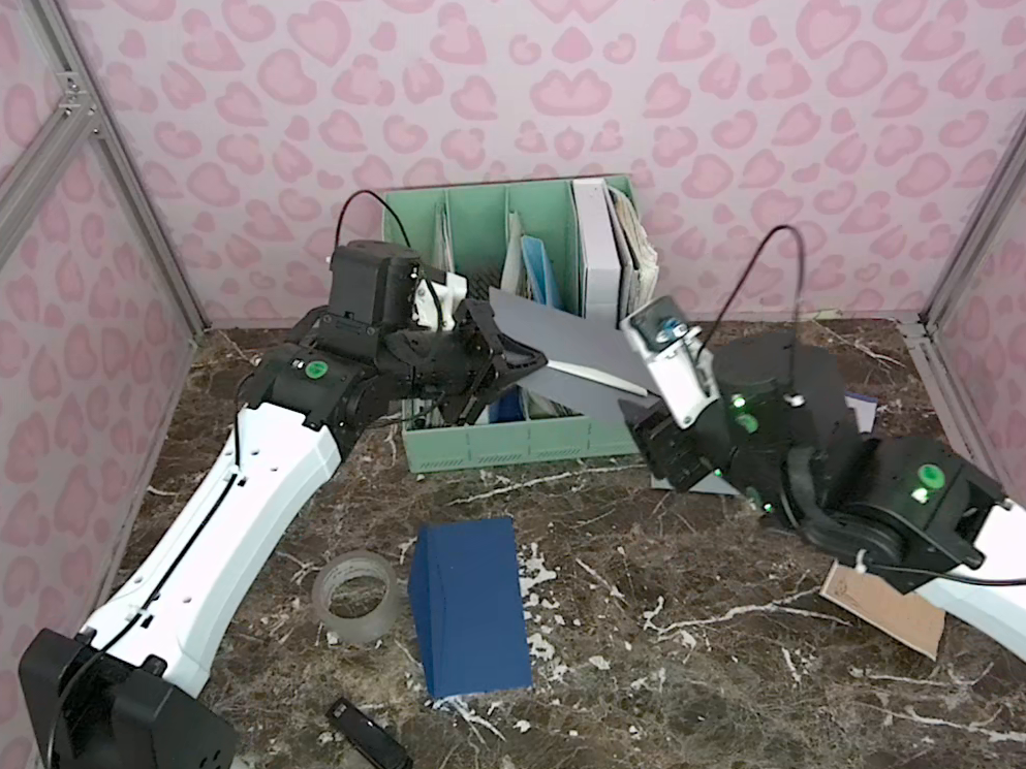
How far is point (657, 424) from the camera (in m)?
0.58
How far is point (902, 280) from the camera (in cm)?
122.5
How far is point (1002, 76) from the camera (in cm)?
97.2
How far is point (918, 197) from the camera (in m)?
1.11
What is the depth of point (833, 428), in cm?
46.3
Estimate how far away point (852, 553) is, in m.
0.44
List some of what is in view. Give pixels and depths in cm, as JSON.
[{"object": "dark blue envelope", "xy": [471, 621], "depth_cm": 92.0}, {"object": "stack of papers right slot", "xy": [636, 250], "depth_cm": 94.6}, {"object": "white folder in organizer", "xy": [598, 245], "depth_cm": 95.0}, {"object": "clear tape roll", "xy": [352, 563], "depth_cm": 93.2}]
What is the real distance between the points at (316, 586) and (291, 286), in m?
0.52
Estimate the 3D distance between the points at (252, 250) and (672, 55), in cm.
66.3
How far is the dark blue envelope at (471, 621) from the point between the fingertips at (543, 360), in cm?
36.4
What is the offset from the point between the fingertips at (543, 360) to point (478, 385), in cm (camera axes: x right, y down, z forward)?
-5.8, 2.4, -6.6
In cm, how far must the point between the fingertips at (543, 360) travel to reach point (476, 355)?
10.3
